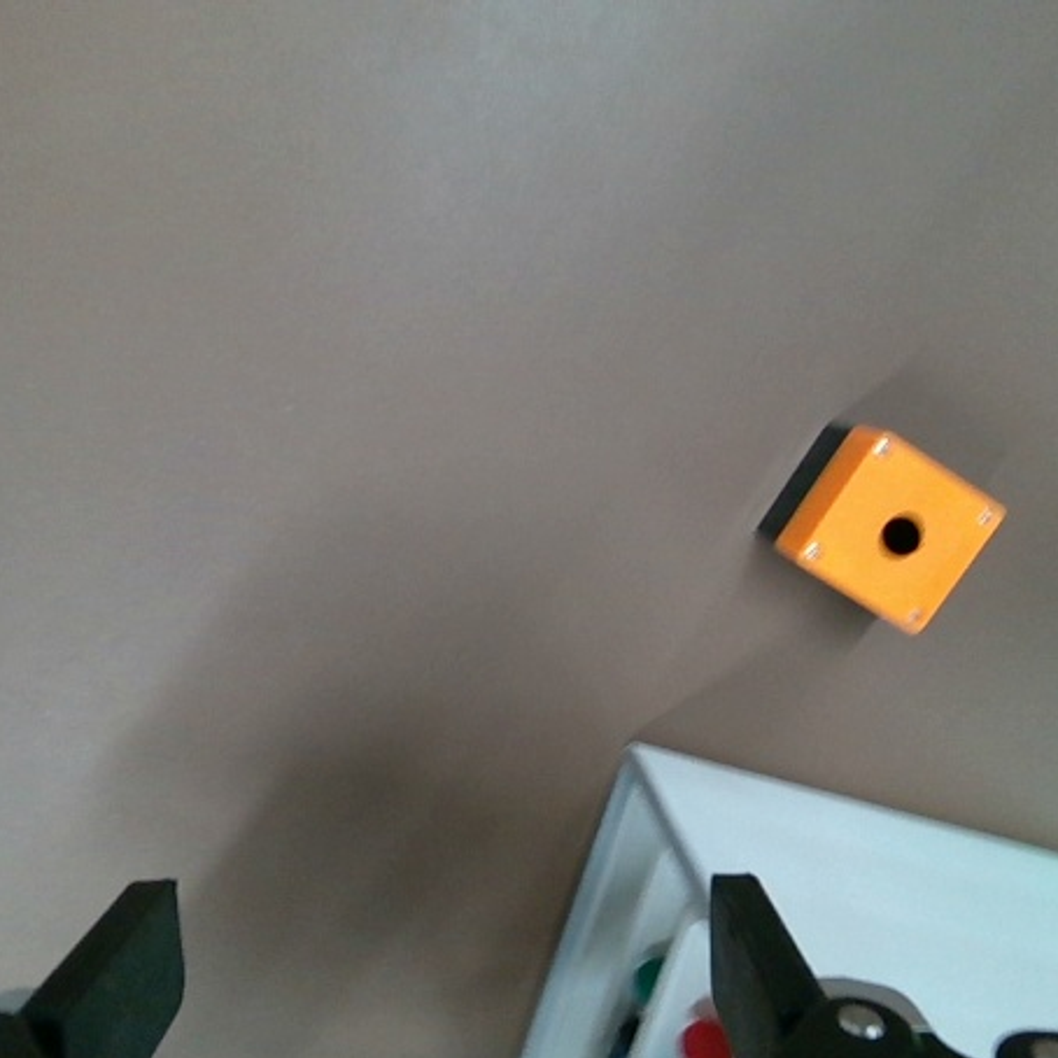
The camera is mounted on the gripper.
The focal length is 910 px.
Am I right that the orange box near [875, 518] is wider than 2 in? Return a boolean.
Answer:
True
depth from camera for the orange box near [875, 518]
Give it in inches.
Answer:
17.0
